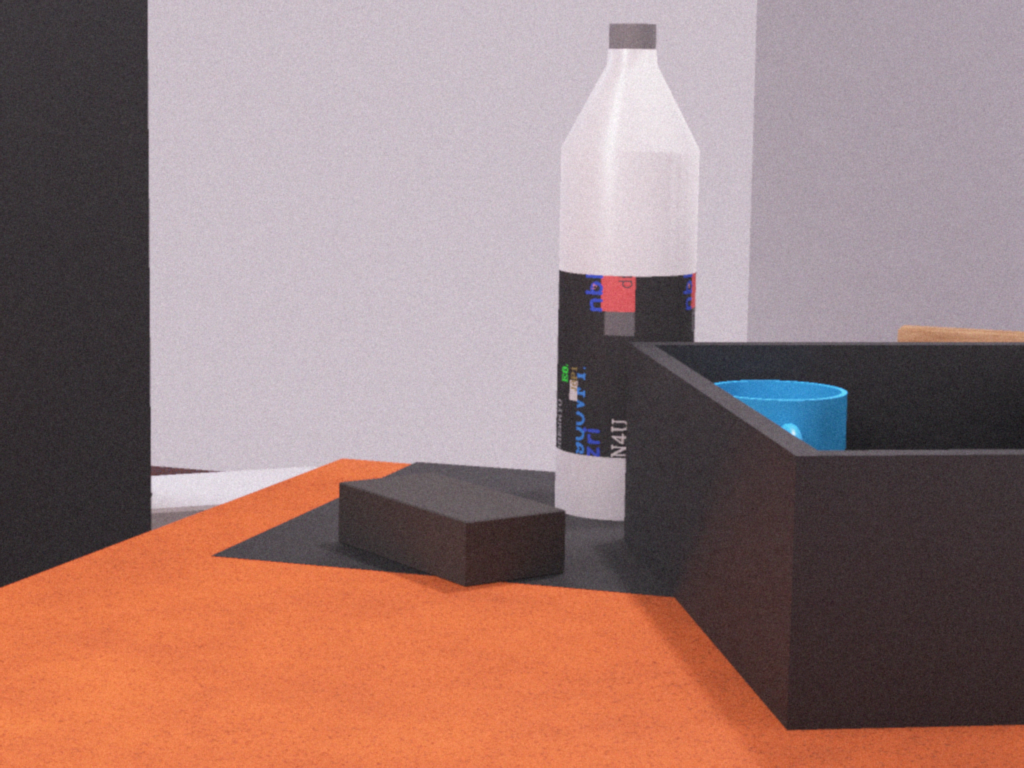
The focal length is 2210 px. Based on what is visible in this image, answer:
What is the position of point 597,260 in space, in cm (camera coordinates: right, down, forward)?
(5.3, -7.7, 138.1)

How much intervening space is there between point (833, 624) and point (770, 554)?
0.048 m

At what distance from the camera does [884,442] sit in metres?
1.345

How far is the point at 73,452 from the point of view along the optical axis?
1.572m

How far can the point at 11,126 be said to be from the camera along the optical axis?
1472mm

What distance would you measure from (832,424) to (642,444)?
112mm

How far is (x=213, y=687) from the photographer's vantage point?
100.7cm

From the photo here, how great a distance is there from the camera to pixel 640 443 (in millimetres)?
1291

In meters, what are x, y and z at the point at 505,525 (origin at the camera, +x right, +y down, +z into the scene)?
(-0.004, 0.078, 1.220)

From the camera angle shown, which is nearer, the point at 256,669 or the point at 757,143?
the point at 256,669

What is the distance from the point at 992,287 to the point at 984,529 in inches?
178.69

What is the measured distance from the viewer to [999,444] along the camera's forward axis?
135.5cm

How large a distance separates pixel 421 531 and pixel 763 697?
0.303 metres

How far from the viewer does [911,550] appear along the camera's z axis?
949 millimetres

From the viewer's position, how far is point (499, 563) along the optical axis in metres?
1.221

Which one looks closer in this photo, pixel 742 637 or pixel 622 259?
pixel 742 637

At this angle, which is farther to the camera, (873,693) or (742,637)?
(742,637)
